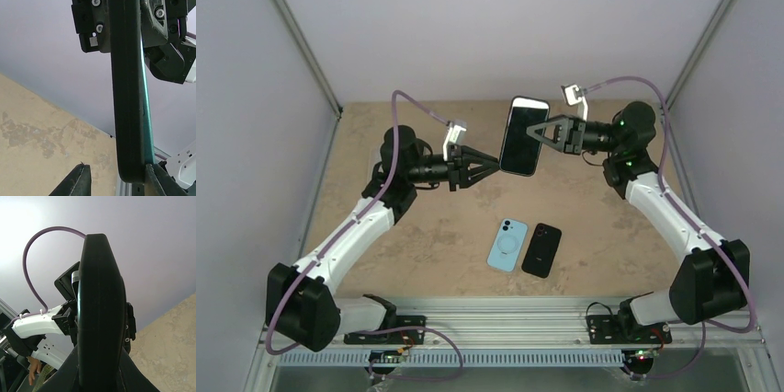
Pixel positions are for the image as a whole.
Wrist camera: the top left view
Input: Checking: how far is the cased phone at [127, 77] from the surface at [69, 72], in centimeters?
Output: 67.5 cm
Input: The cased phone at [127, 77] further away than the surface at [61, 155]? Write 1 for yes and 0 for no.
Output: 0
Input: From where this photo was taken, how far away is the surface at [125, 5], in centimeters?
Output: 9.0 cm
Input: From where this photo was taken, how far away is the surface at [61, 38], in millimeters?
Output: 711 mm
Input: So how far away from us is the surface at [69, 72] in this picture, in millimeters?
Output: 753 mm
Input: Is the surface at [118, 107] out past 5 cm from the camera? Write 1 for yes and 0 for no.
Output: 1
